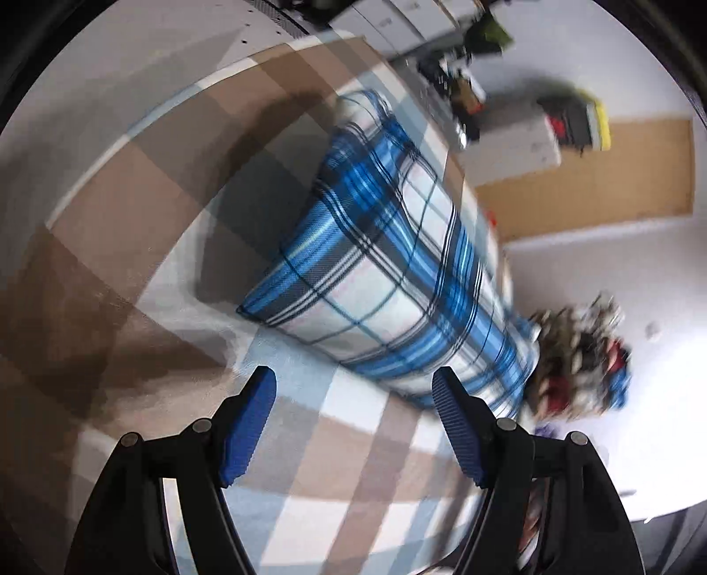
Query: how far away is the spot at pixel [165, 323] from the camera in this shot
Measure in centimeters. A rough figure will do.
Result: It's 10 cm away.
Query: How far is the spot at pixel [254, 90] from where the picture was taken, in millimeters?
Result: Estimated at 136 mm.
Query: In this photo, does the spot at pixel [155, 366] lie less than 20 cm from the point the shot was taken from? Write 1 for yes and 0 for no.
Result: 1
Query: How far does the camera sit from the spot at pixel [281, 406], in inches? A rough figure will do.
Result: Maybe 6 in.
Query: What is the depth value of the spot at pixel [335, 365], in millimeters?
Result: 173 mm or so.
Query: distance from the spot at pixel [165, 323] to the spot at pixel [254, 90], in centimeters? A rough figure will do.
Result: Approximately 16 cm.
